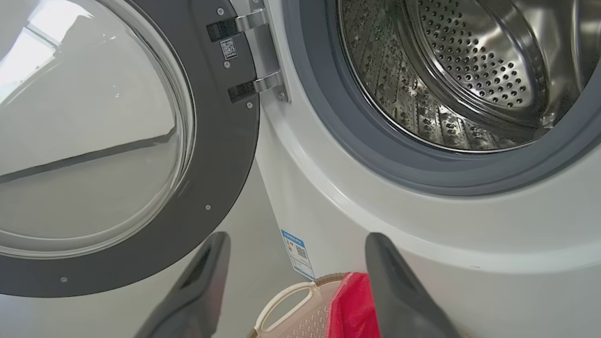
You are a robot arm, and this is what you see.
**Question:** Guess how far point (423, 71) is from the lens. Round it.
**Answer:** 0.59 metres, roughly.

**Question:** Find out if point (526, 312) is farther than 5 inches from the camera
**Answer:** Yes

